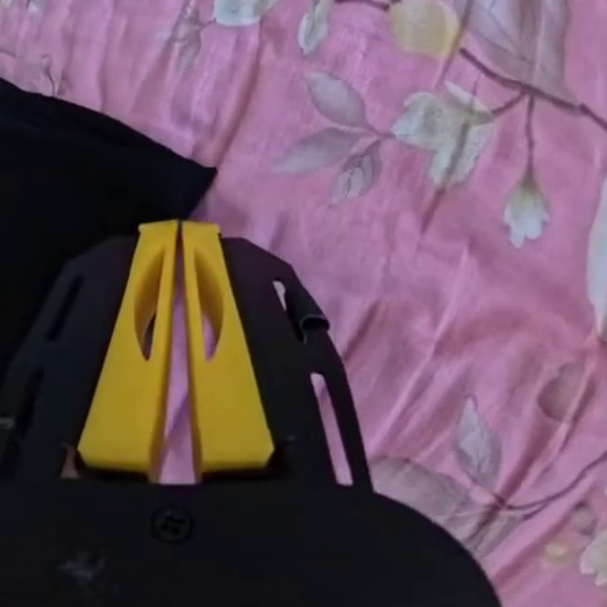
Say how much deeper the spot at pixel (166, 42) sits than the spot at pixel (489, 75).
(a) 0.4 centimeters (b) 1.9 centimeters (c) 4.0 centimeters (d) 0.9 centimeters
c
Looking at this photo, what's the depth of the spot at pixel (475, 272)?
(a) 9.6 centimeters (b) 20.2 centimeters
b
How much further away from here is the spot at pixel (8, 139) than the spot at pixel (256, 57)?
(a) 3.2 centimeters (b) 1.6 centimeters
a
